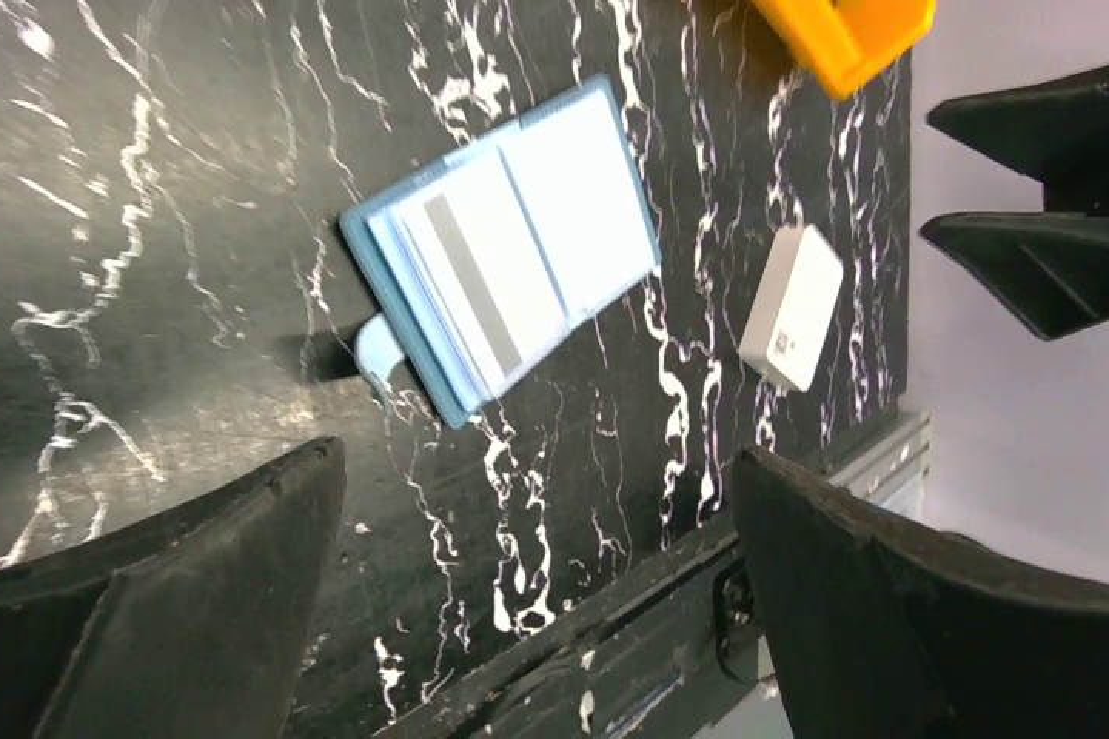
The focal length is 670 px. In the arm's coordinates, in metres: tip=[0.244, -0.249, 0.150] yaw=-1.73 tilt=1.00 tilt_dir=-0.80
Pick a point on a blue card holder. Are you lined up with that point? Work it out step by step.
Blue card holder: pixel (415, 331)
Going straight down, the gripper lands at: (285, 385)
Offset right in the image ≈ 0.052 m
Offset up in the image ≈ 0.018 m
Image right, in the arm's axes = (cos(yaw), sin(yaw)) = (cos(-1.73), sin(-1.73)) = (-0.159, -0.987)
Image up, in the arm's axes = (-sin(yaw), cos(yaw)) = (0.987, -0.159)
Move = offset right * image right + offset up * image up = 0.052 * (-0.159, -0.987) + 0.018 * (0.987, -0.159) = (0.009, -0.054) m
Goal = tip + move = (0.244, -0.249) + (0.009, -0.054) = (0.253, -0.303) m
Length of the move = sqrt(0.009^2 + (-0.054)^2) = 0.055 m
Lined up (within 0.02 m)? 0.055 >= 0.02, so no
